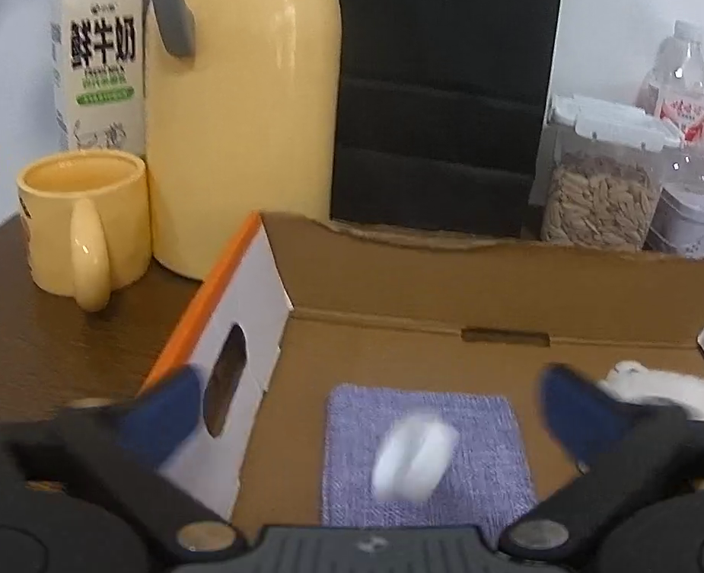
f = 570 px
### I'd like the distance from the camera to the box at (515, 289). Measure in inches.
13.4

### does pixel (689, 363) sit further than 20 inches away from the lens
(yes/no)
No.

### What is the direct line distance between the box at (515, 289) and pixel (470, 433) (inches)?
4.2

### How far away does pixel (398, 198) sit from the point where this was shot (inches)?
19.5

